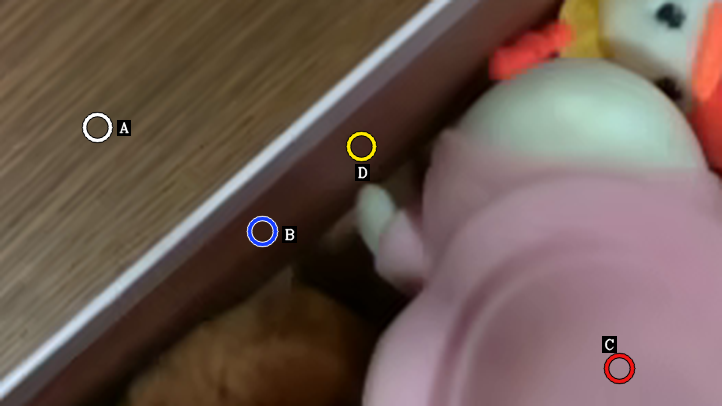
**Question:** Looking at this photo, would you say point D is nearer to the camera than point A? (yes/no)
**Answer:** Yes

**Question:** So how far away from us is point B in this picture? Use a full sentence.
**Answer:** From the viewpoint of this photo, point B is 5.4in away.

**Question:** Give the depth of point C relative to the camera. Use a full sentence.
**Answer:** Relative to the camera, point C sits at a depth of 4.9in.

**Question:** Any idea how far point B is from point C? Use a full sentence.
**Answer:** The real-world distance between point B and point C is approximately 2.2in.

